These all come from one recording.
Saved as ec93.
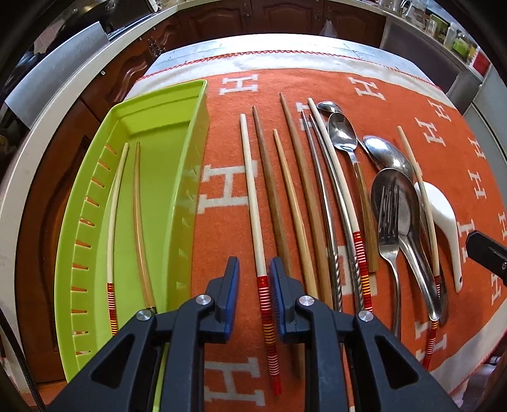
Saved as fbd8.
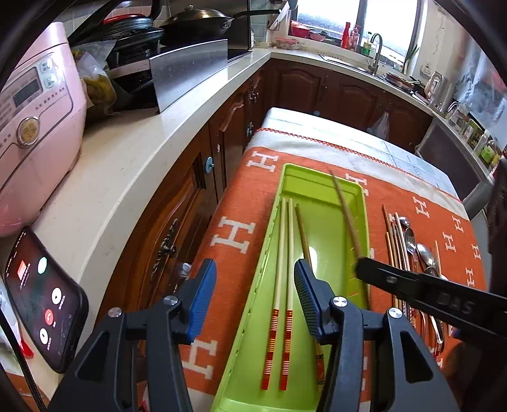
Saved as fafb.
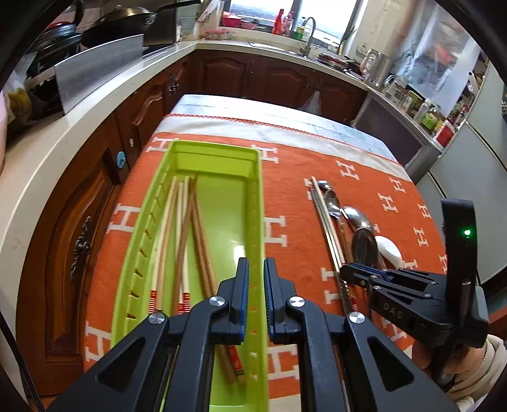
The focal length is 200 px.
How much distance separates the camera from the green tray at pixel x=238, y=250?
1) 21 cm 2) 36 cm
1

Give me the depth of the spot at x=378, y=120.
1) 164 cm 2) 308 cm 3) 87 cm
3

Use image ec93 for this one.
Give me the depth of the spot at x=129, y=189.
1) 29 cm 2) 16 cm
2

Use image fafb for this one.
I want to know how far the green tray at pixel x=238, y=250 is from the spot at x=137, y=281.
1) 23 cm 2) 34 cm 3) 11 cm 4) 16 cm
3

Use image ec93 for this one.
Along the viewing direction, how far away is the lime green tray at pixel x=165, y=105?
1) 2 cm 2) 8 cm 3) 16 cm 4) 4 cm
3

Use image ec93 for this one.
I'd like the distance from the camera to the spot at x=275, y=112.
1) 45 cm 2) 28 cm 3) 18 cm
3

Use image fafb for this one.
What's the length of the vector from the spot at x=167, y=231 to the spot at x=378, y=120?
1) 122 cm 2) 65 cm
1

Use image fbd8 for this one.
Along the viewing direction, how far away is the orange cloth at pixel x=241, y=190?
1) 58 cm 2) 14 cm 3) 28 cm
3

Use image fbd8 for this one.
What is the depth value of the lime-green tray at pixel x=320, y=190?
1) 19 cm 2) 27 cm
2

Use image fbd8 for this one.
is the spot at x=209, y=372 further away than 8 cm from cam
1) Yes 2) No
1

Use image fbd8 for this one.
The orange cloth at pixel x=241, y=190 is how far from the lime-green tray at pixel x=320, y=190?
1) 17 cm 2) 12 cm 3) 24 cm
2

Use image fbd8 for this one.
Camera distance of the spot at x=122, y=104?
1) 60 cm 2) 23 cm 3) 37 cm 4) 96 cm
2

